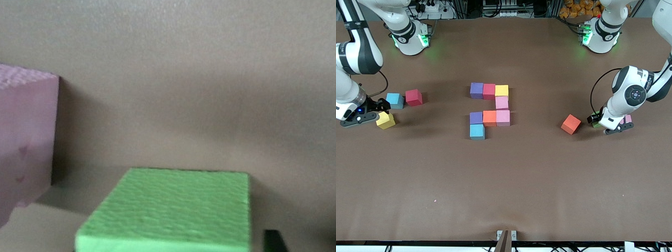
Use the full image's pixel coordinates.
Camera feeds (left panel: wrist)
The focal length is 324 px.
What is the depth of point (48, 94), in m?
0.150
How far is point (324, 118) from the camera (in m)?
0.151
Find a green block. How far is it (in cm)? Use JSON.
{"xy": [166, 245], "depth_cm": 10.9}
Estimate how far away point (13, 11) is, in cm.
14.9
